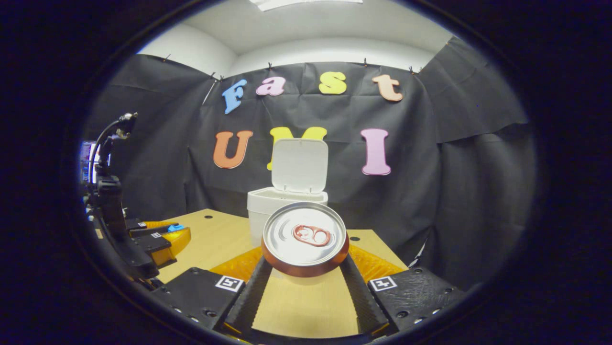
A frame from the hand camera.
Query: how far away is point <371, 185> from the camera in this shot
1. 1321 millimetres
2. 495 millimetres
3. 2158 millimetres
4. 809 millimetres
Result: 4
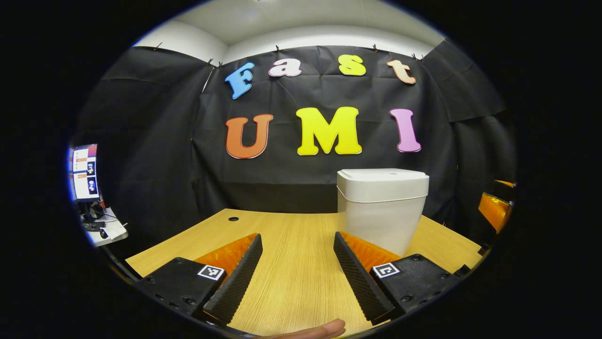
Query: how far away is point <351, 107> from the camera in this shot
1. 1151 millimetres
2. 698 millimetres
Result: 2
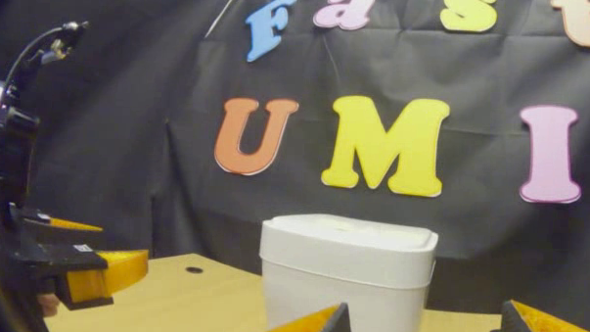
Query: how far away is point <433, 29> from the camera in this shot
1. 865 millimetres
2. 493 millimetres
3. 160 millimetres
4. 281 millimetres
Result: 1
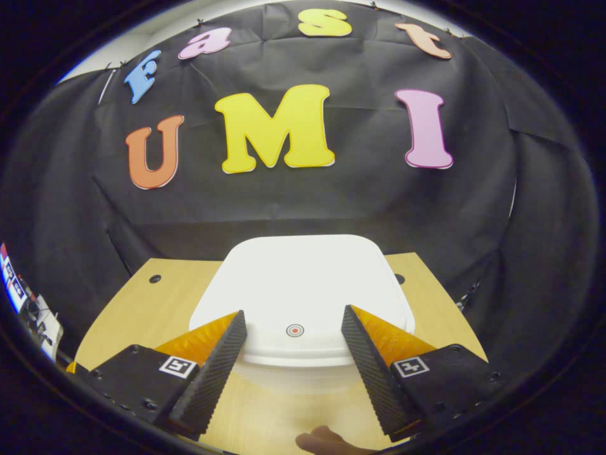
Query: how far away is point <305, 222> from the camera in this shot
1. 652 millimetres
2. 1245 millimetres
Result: 1
